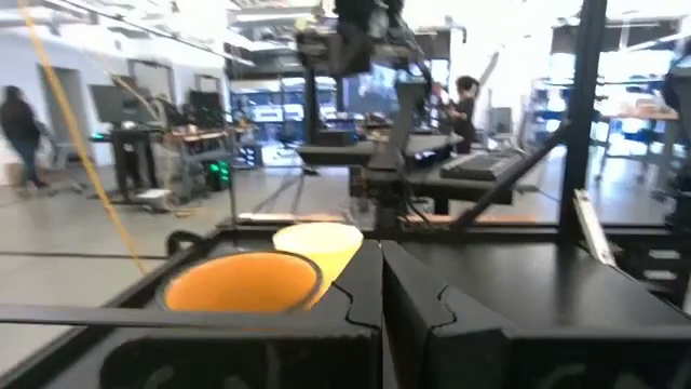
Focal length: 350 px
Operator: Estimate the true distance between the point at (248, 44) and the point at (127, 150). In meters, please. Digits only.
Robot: 2.138
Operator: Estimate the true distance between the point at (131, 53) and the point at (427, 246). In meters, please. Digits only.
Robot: 5.367
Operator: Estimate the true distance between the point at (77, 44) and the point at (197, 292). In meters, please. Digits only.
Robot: 5.569
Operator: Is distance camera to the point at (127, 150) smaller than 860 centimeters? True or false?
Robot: true
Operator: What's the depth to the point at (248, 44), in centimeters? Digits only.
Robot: 486.4
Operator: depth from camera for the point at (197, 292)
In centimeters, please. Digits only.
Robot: 27.1
